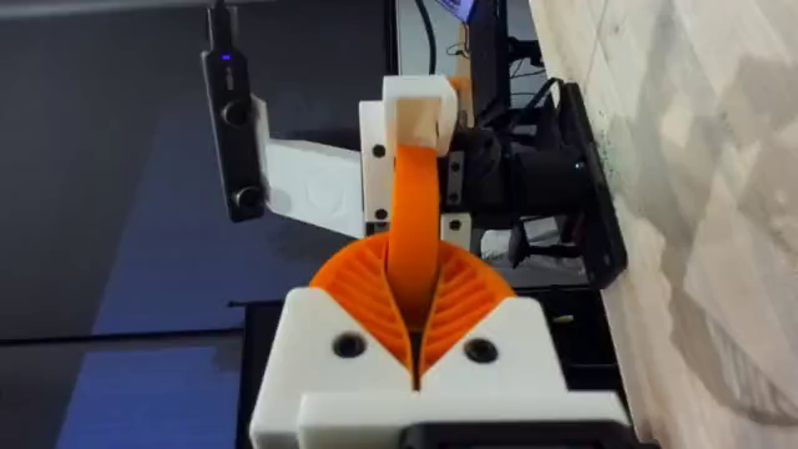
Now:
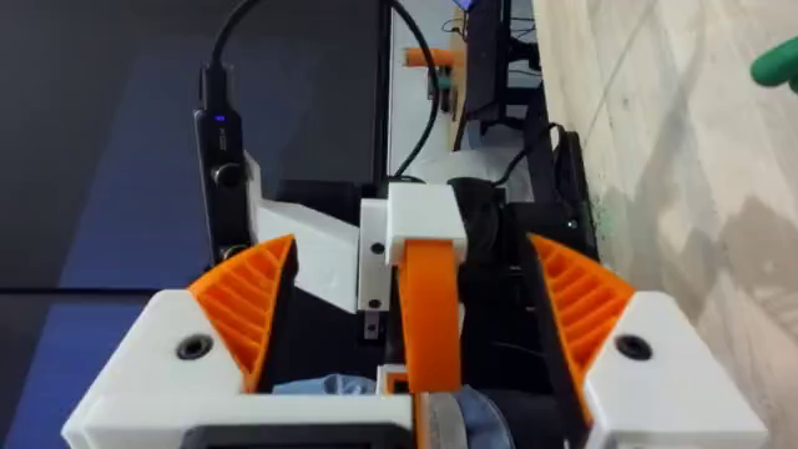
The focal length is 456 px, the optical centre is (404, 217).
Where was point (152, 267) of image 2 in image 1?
[180, 308]
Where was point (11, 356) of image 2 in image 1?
[46, 406]
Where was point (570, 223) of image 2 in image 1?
[577, 165]
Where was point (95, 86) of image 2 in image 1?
[123, 140]
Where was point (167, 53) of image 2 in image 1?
[189, 103]
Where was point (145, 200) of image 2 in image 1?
[171, 243]
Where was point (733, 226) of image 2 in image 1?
[729, 92]
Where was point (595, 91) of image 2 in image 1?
[588, 34]
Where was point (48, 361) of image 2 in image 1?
[80, 409]
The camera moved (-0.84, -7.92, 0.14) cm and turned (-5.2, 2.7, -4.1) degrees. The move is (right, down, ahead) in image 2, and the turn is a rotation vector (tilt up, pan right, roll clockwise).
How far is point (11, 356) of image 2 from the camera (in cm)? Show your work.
Same point in image 1: (46, 406)
Lens distortion: small
Corrected for the turn = (46, 406) rotated by (5.2, -2.7, 4.1) degrees = (10, 339)
Shift in y = 339 − 356 = -17 px
Pixels from centre = 339 − 217 = 122 px
Depth = (focal length × move down − pixels from centre × move ahead) ÷ shift = (456 × (-7.92) − 122 × 0.14) ÷ (-17) = (-3611.52 − 17.08) ÷ (-17) = -3628.6 ÷ (-17) = 213.4 cm
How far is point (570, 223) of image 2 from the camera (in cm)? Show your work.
Same point in image 1: (577, 165)
Lens distortion: small
Corrected for the turn = (577, 165) rotated by (5.2, -2.7, 4.1) degrees = (560, 136)
Shift in y = 136 − 223 = -87 px
Pixels from centre = 136 − 217 = -81 px
Depth = (focal length × move down − pixels from centre × move ahead) ÷ shift = (456 × (-7.92) − (-81) × 0.14) ÷ (-87) = (-3611.52 − (-11.34)) ÷ (-87) = -3600.18 ÷ (-87) = 41.4 cm
